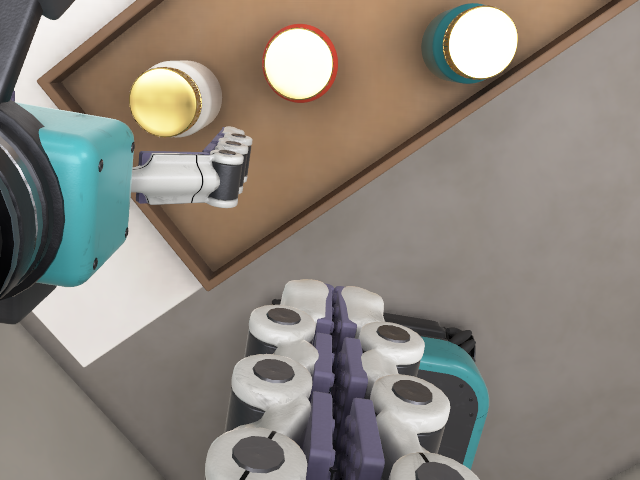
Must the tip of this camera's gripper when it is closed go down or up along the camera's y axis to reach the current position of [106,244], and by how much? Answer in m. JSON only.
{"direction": "up", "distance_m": 0.026}

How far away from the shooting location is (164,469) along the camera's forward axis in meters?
1.490

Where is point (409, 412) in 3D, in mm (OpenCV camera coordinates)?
(16, 31, 105)

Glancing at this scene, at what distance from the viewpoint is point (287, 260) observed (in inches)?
52.20

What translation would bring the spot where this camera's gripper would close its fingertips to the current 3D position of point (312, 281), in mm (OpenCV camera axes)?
(-4, -17, 9)

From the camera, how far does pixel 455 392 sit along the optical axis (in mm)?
1154

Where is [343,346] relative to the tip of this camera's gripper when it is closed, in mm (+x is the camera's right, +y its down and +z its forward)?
(3, -4, -17)

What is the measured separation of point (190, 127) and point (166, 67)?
0.144 ft

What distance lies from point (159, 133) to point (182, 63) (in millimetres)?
58

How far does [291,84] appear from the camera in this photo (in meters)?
0.406

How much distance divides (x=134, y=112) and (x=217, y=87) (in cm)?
8.4

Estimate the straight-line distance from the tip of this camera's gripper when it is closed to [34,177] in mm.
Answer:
102

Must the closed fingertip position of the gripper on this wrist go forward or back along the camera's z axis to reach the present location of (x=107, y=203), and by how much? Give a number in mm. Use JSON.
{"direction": "forward", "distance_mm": 55}

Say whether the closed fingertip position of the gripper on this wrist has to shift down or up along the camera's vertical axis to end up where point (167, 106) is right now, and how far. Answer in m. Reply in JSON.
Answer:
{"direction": "up", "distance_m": 0.120}

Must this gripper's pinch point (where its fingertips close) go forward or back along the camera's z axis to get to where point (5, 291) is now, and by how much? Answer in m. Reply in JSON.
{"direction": "forward", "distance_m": 0.024}

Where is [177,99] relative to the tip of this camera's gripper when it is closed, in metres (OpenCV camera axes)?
(-0.101, -0.125, 0.262)

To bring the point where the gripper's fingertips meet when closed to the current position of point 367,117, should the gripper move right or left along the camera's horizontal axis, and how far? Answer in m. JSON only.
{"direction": "right", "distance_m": 0.038}

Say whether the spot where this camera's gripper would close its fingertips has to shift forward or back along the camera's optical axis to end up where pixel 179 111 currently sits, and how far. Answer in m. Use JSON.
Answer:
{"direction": "forward", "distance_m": 0.264}

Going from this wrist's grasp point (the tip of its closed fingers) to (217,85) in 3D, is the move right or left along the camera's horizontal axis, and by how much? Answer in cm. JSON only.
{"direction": "left", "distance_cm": 8.4}

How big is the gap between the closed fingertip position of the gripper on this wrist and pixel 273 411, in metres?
0.046
